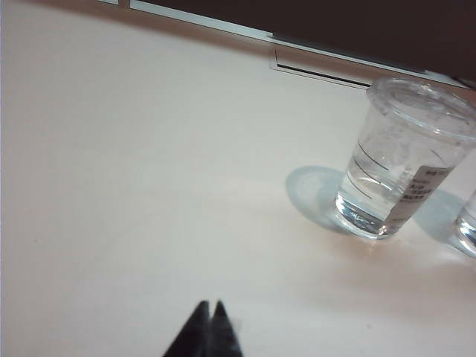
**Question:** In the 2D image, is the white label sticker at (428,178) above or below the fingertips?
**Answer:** Above

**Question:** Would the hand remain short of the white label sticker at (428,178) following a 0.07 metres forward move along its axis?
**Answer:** Yes

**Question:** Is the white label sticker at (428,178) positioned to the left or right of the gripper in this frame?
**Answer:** Right

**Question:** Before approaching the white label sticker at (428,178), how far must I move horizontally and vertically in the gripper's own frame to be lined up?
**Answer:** Right 0.147 metres / down 0.045 metres

